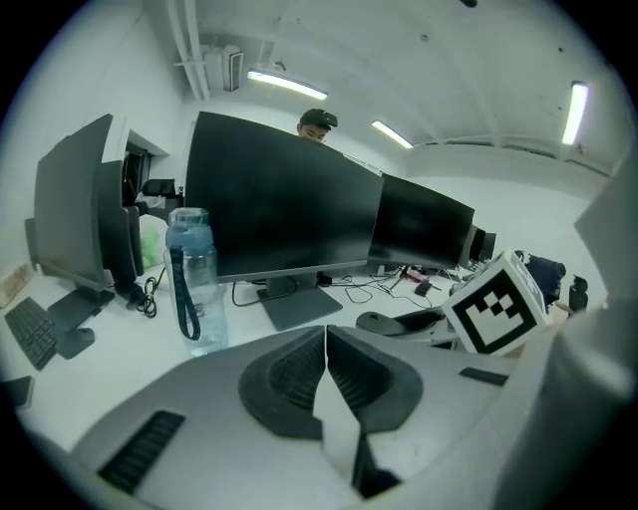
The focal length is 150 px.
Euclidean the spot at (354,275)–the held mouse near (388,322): 19.6 in
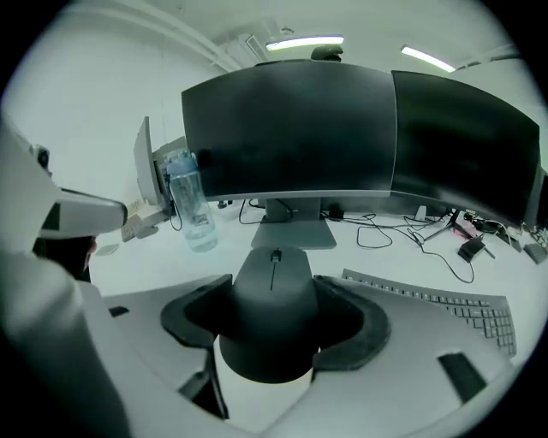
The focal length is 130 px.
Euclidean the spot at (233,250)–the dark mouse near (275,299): 10.8 in
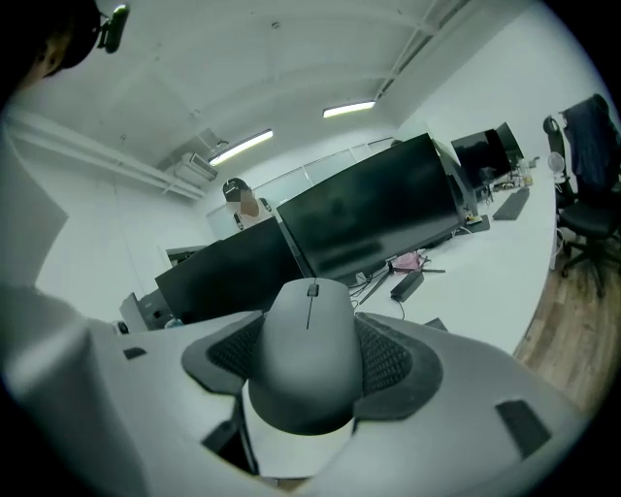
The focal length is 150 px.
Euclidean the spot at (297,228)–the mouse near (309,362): 19.5 in
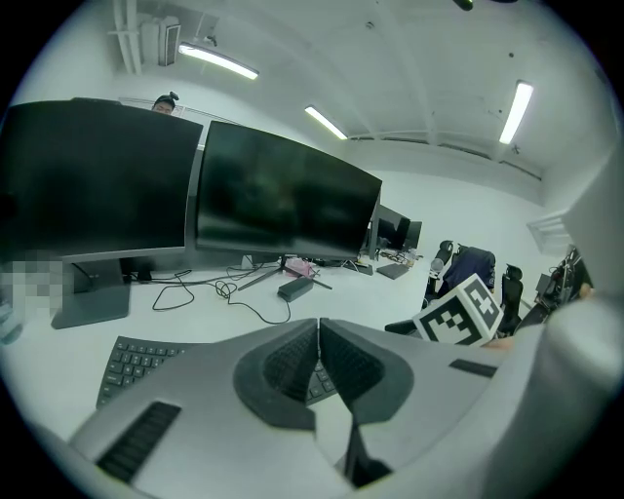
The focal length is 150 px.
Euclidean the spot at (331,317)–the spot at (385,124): 161.8 in
